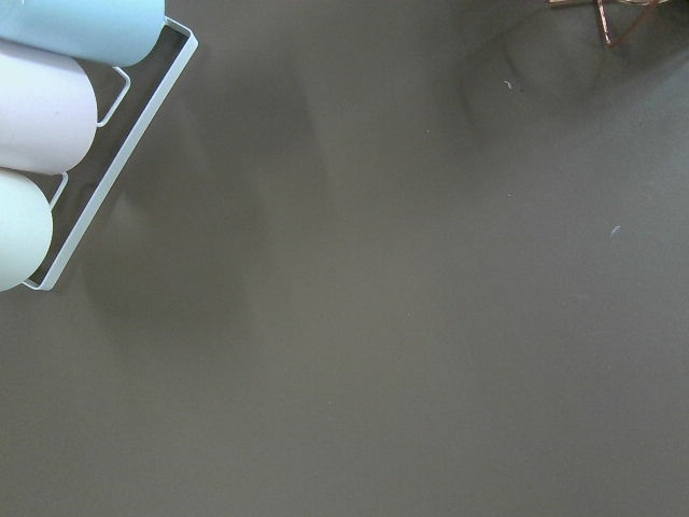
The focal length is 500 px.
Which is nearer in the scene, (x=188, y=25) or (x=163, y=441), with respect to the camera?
(x=163, y=441)

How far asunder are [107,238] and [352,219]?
0.603ft

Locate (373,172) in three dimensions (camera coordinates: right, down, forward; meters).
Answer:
(0.021, -0.067, 0.377)

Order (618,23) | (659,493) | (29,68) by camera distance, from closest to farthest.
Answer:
(29,68) < (659,493) < (618,23)

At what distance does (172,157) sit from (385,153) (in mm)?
162

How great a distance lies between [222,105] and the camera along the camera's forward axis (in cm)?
38.4

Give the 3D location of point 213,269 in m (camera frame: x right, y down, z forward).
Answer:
(-0.097, 0.006, 0.370)

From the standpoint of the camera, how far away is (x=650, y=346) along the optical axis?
1.181ft

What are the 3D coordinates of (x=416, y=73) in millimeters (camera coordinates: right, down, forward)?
(55, -144, 385)

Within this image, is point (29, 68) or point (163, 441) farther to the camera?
point (163, 441)

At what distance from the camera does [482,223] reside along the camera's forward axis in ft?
1.218

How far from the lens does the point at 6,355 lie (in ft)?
1.197

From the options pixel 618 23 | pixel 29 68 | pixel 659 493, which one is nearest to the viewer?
pixel 29 68

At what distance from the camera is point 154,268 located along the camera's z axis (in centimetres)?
37.1

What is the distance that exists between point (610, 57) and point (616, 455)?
29.6 cm

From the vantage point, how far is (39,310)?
36.8 cm

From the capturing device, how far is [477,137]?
379mm

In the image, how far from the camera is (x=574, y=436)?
1.161ft

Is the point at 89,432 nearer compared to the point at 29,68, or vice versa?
the point at 29,68

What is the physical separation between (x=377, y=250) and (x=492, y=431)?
0.501 feet

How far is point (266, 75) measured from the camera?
0.386m

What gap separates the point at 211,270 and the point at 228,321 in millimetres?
40

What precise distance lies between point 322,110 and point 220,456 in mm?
265
